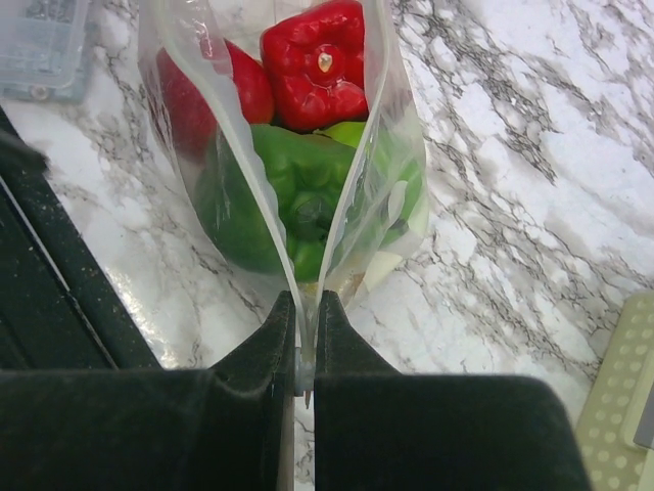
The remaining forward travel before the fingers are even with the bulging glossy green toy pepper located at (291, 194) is 0.04 m.
